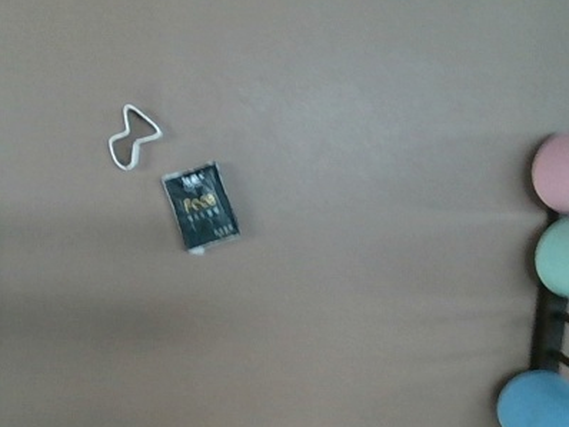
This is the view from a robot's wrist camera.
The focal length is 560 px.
What's the straight distance from the black packet at <200, 209> over to pixel <145, 113>? Answer in cm. Round it.
11 cm.
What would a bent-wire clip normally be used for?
Holding sheets of paper together
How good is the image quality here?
The image is rather soft and grainy, with dim, muted lighting that makes the packet's small print hard to read.
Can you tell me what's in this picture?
A small dark packet and a white bent-wire shape like a paper clip lie on a plain brownish-grey surface, with pink, green and blue rounded pads on a dark frame at the right edge.
